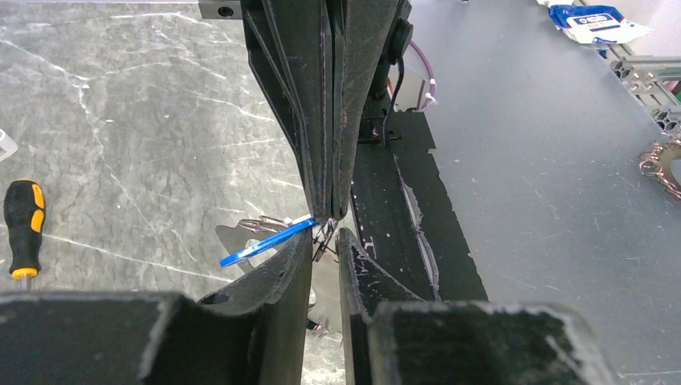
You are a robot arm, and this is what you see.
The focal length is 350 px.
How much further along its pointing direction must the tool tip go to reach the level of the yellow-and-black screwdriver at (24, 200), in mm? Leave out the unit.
123
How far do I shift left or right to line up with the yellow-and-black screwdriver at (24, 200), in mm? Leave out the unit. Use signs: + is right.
-303
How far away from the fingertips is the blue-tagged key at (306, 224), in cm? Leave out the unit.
1.4
